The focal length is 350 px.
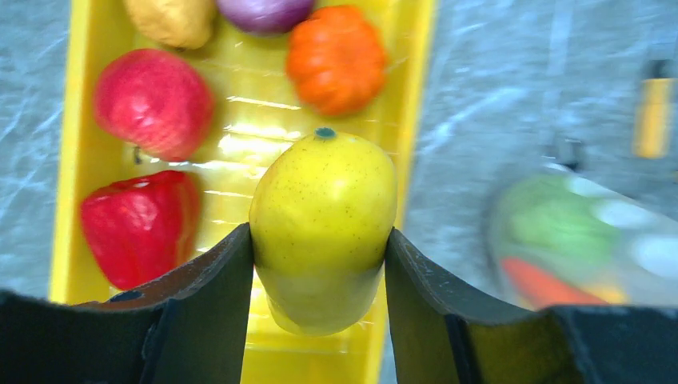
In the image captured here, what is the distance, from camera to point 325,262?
0.392ft

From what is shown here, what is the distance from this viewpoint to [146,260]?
24.6cm

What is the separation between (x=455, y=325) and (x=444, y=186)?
29.6 cm

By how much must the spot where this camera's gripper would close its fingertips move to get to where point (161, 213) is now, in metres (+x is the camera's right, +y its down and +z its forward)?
(-0.117, -0.004, 0.090)

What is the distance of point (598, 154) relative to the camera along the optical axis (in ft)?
1.185

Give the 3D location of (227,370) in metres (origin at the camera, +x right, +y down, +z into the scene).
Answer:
(-0.032, 0.050, 0.098)

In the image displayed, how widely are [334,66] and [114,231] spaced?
19.2 centimetres

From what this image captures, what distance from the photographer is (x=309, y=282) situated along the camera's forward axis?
12.5 centimetres

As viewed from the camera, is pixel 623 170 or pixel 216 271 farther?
pixel 623 170

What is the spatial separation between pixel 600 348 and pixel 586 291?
9.97 inches

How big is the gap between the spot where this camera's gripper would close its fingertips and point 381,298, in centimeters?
15.0

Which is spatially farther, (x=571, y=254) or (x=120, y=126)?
(x=571, y=254)

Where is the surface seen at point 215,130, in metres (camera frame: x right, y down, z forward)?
(-0.107, -0.056, 0.300)

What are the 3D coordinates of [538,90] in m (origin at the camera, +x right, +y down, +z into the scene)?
(0.202, -0.104, 0.344)

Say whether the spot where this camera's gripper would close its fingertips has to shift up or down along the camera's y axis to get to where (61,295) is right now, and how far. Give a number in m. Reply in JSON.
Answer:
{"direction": "down", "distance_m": 0.054}

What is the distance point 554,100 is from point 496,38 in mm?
88

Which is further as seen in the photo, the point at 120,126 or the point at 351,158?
the point at 120,126

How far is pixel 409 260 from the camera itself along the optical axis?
0.340ft

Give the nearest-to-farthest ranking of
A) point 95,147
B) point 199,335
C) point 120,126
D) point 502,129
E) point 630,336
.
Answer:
point 630,336, point 199,335, point 120,126, point 95,147, point 502,129

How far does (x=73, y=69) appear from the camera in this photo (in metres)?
0.226

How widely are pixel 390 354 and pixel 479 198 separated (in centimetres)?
18.1

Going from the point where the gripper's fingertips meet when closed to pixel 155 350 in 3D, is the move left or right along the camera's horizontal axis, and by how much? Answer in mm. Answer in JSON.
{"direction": "left", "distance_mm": 25}

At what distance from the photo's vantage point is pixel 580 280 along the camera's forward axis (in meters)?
0.237

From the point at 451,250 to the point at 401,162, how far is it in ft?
0.425

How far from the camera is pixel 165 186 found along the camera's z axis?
24.6cm

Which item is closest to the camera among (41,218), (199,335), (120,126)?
(199,335)

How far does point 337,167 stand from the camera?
115mm
